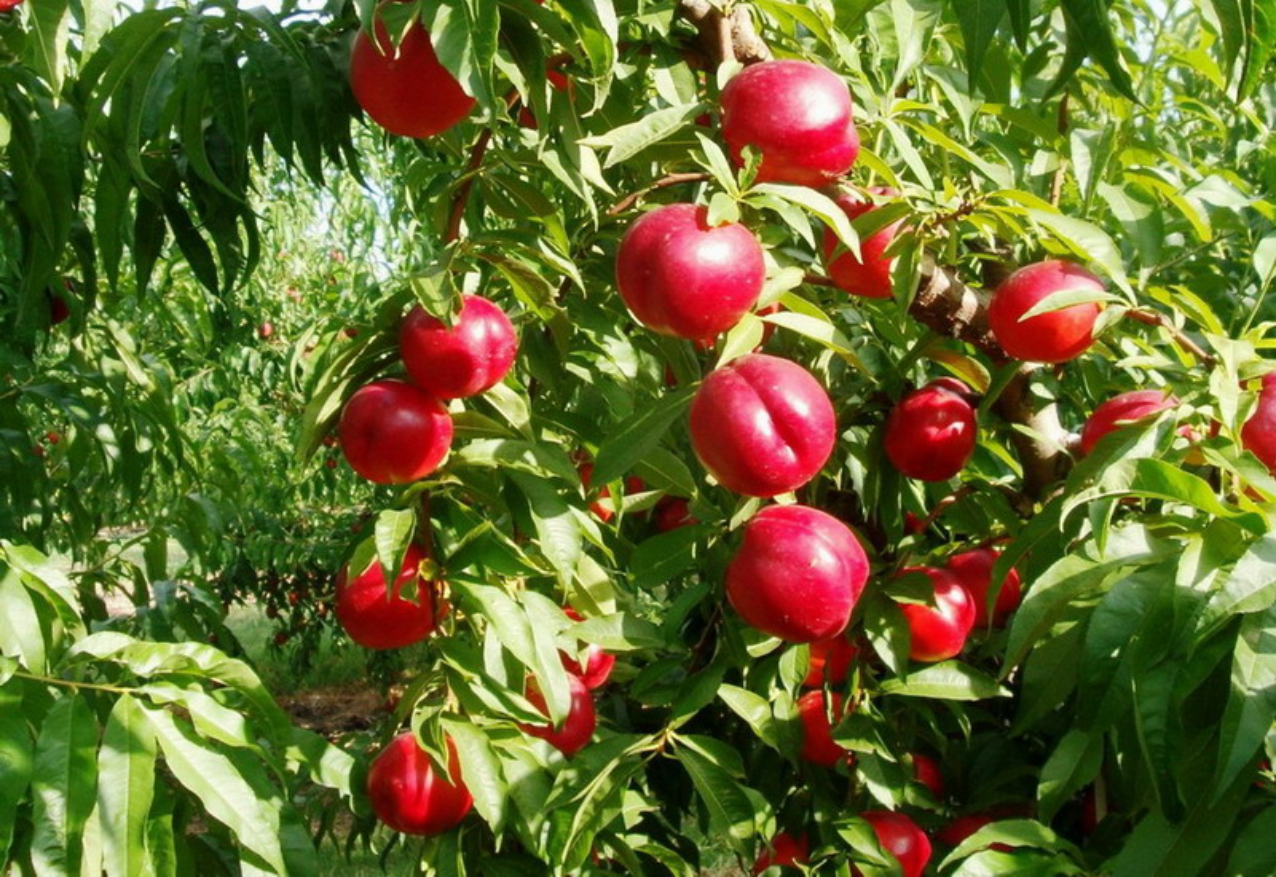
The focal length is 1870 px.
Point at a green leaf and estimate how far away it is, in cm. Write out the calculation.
Location: (946, 683)
Edges: (882, 683), (1008, 692)
Span in the image = sqrt((1008 - 882)^2 + (692 - 683)^2) = 126 px
Physical span: about 7.0 cm
Depth = focal length * physical span / span in the image = 1870 * 7.0 / 126 = 103.9 cm
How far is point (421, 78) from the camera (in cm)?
91.5
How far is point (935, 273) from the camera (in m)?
1.013
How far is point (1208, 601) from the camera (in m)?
0.811
